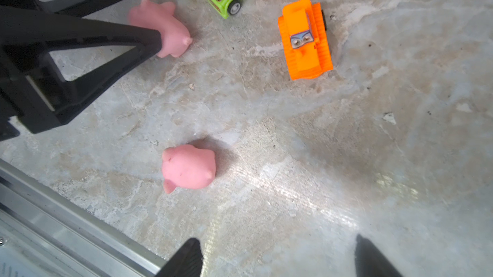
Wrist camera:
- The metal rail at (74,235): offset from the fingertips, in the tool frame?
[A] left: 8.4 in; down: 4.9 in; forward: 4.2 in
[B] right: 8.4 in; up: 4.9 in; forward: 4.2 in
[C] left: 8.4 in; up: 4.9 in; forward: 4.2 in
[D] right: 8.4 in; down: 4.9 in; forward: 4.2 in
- A
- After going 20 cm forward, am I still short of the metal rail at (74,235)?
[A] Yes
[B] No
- B
